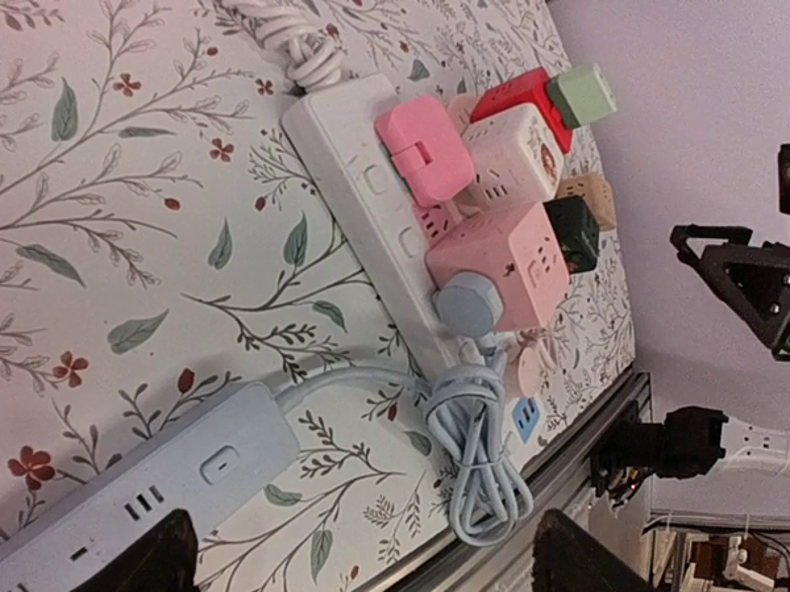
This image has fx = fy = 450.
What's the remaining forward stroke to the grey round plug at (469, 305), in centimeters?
15.7 cm.
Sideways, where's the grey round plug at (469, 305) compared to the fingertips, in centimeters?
5.6 cm right.
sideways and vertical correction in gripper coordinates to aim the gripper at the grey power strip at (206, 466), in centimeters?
6.6 cm left, then 4.2 cm down.
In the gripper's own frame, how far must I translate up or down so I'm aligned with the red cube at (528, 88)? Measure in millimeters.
113 mm up.
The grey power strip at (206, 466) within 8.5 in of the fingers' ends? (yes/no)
Yes.
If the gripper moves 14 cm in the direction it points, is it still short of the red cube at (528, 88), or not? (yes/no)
Yes.
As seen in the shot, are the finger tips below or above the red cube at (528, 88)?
Below.
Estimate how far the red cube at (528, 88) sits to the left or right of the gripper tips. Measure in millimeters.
117 mm right.
